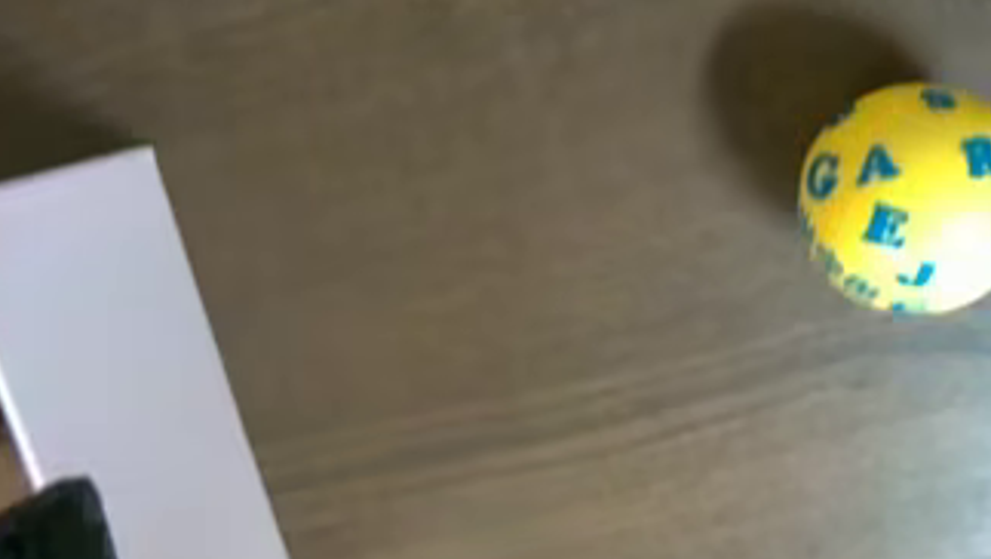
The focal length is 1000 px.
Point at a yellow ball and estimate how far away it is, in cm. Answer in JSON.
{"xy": [915, 195], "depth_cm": 26.1}
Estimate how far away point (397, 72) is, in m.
0.329
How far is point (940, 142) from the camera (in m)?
0.264
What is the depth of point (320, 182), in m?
0.337
